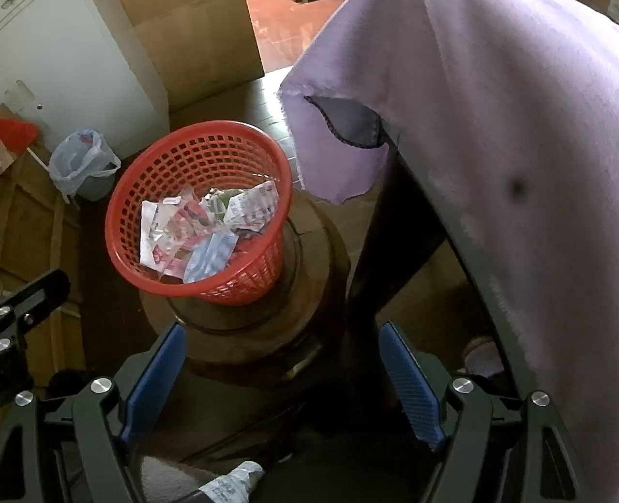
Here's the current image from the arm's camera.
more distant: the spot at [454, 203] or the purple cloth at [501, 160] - The spot at [454, 203].
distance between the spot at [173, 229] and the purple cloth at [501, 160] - 29.7 centimetres.
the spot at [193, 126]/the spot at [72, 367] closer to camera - The spot at [193, 126].
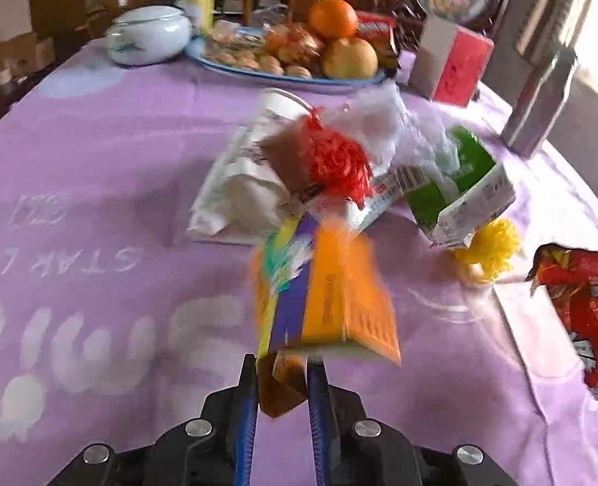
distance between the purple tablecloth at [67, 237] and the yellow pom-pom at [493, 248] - 29.6 centimetres.
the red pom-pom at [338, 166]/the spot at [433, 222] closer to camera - The red pom-pom at [338, 166].
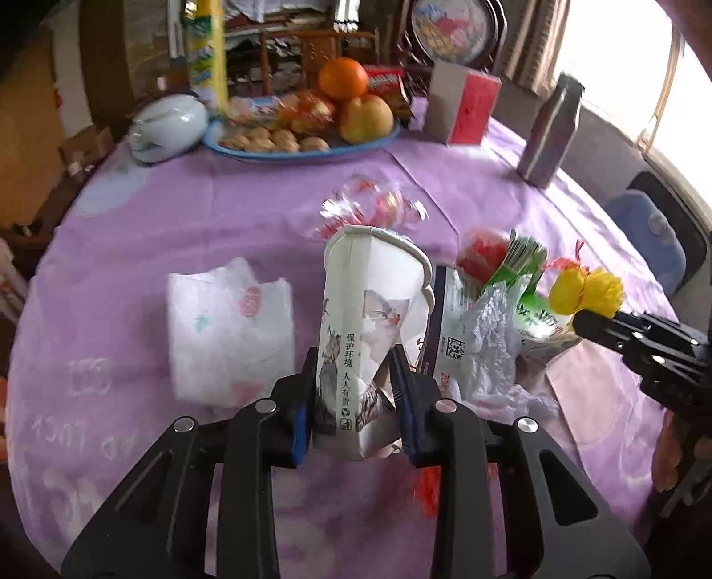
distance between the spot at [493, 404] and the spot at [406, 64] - 52.6 centimetres.
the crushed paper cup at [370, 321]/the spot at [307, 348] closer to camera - The crushed paper cup at [370, 321].
